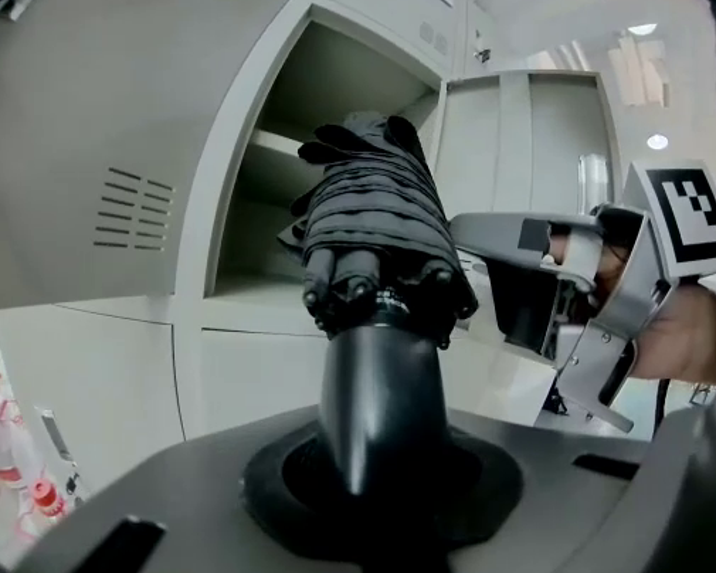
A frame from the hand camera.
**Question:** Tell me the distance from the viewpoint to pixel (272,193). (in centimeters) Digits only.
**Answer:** 45.2

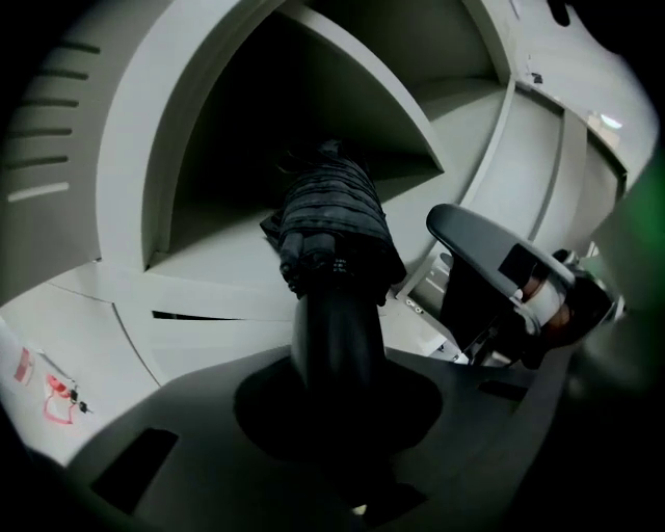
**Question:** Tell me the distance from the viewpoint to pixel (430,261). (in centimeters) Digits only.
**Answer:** 18.1

